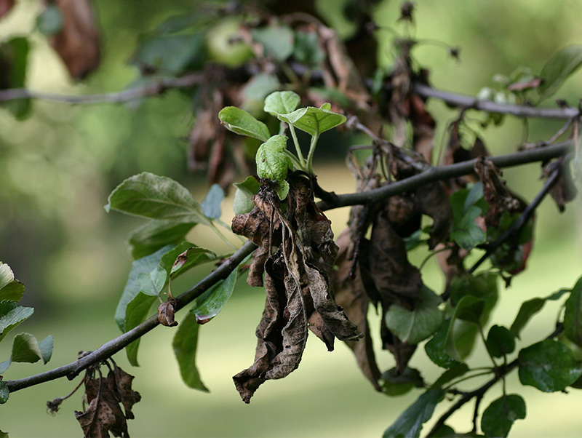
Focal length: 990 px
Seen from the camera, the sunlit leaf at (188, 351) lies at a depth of 659 millimetres.
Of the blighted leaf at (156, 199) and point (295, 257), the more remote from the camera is the blighted leaf at (156, 199).
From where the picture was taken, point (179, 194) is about 622 millimetres away.
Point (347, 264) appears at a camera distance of 676 millimetres.
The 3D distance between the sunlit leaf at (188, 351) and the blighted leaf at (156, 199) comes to 110 millimetres.
